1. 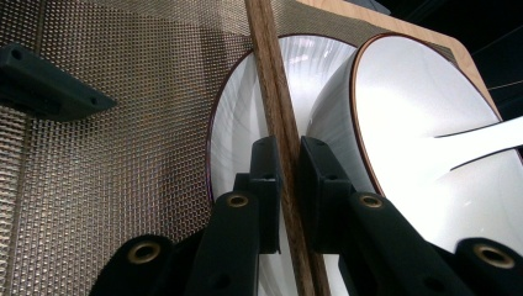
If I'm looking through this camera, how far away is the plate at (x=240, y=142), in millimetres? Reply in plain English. About 137 mm from the camera.
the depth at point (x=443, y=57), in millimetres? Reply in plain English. Approximately 135 mm.
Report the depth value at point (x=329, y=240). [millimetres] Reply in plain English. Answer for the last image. 78 mm, roughly.
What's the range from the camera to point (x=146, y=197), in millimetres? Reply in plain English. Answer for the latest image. Somewhere near 122 mm.
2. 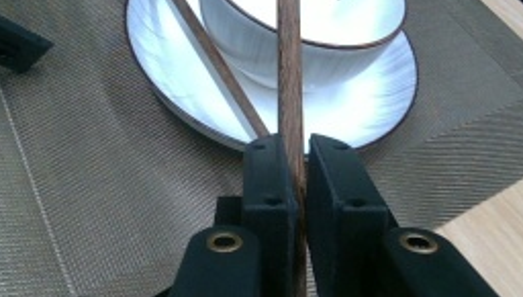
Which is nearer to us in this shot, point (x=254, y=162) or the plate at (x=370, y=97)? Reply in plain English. It looks like point (x=254, y=162) is nearer.
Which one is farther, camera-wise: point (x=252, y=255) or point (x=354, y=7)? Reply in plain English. point (x=354, y=7)
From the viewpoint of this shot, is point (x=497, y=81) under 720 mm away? yes
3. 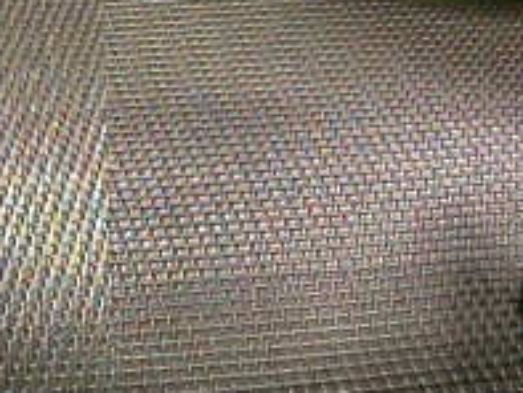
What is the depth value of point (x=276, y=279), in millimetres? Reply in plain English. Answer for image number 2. Roughly 78 mm.
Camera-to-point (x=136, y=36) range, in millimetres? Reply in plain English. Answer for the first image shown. Depth: 149 mm.
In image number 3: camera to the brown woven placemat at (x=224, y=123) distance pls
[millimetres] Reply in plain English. Looks like 112 mm.
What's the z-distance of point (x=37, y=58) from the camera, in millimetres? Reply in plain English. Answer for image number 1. Looks like 86 mm.
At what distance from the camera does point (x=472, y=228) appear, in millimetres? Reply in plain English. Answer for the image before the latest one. About 263 mm.
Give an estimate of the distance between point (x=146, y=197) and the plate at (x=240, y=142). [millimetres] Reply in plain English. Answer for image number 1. I get 51 mm.
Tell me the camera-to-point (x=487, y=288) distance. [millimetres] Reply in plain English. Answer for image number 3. Depth: 105 mm.
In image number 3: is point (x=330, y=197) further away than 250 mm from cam no
